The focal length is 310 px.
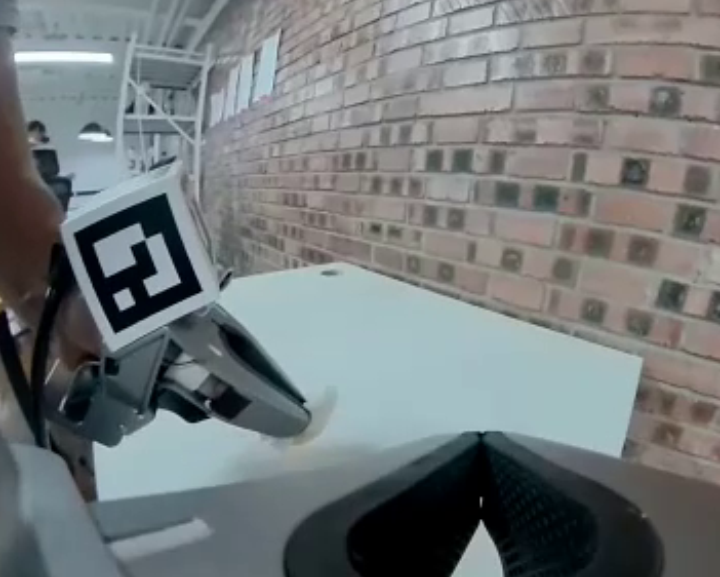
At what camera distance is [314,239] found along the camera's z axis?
3.546 feet

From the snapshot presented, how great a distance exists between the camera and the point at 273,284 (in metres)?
0.745

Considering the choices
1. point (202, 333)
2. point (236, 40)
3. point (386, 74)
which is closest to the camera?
point (202, 333)

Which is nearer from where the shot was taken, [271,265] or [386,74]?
[386,74]

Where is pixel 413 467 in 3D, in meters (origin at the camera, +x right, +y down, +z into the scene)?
(0.013, 0.053, 0.084)

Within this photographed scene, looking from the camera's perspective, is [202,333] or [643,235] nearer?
[202,333]

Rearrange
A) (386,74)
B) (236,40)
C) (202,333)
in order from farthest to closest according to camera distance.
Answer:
(236,40) > (386,74) > (202,333)

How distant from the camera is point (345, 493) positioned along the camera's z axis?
75 millimetres

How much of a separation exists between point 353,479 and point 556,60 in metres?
0.615

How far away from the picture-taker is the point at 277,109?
1.216 metres

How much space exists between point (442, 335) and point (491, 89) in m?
0.469

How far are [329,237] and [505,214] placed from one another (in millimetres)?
612

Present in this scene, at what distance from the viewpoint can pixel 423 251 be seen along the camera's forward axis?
0.695 m

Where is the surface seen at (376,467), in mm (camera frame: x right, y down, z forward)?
(2, 53, 87)

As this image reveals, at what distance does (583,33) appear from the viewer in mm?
327

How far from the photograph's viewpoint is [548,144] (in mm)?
420

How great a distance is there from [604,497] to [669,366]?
19.32 inches

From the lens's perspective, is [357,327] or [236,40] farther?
[236,40]

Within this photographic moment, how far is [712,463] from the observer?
0.247 metres

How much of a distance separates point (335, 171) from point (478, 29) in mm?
557

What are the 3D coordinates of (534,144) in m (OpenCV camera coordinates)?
(0.282, -0.254, 0.440)

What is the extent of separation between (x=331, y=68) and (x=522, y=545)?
1133mm

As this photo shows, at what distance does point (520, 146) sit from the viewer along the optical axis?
46.3cm
